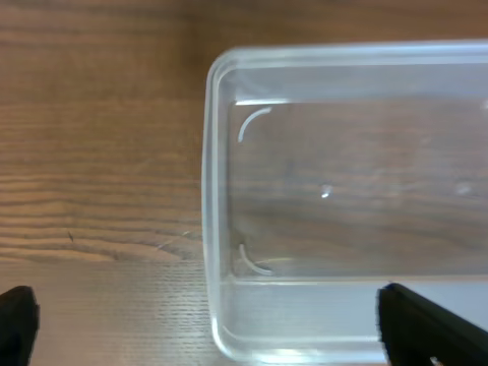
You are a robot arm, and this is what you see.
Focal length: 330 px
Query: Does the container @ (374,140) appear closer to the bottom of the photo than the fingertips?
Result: No.
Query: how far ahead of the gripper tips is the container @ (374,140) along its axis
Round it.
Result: The gripper's remaining advance to be level with the container @ (374,140) is 0.20 meters.
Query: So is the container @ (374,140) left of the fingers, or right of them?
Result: The side of the gripper that the container @ (374,140) is on is the right.
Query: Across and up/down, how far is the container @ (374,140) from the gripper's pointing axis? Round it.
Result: To line the gripper up with the container @ (374,140) in its own frame, it should move 0.13 meters to the right and 0.02 meters down.
